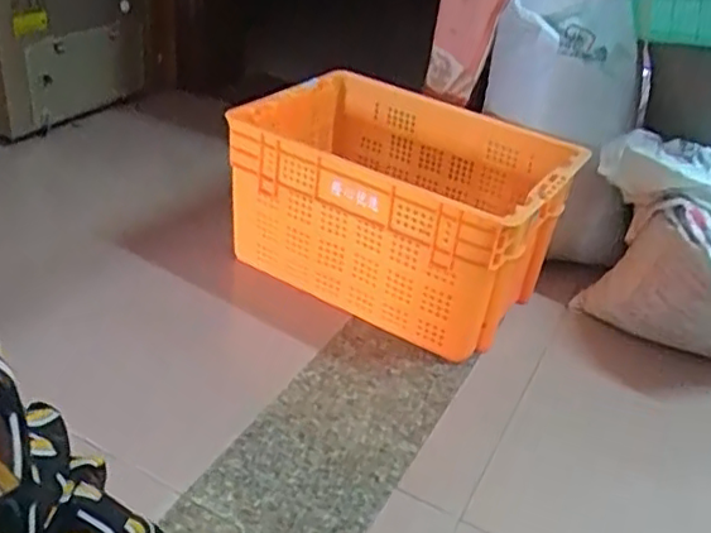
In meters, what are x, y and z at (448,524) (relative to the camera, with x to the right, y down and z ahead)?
(0.134, 0.371, 1.063)

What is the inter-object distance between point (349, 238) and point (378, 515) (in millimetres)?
510

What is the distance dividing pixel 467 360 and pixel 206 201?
0.837 m

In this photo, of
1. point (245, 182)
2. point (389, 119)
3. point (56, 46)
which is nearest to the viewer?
point (245, 182)

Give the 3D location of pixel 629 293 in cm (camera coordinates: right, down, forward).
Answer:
(56.2, 5.6, 150.8)

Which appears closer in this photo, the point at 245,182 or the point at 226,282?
the point at 245,182

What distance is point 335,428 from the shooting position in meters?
1.203

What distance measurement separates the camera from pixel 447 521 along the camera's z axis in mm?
1070

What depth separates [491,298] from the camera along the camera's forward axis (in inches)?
50.97

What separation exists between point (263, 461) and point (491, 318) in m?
0.475

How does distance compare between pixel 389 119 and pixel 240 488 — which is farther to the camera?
pixel 389 119

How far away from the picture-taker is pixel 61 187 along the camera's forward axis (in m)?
1.892

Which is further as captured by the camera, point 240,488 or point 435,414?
point 435,414

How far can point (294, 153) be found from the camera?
130.8 centimetres

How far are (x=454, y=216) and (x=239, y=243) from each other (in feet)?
1.757

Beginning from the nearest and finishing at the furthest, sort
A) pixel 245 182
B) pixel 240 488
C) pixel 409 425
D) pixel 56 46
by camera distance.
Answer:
pixel 240 488 → pixel 409 425 → pixel 245 182 → pixel 56 46

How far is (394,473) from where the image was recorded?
1139mm

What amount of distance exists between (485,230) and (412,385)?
1.035ft

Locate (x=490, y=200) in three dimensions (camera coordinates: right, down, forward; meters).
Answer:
(0.295, -0.145, 1.613)

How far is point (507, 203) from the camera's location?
159.7cm

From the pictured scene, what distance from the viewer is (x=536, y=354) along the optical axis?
1483 mm

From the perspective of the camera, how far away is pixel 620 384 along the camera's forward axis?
4.688 feet

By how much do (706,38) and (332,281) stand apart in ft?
3.031
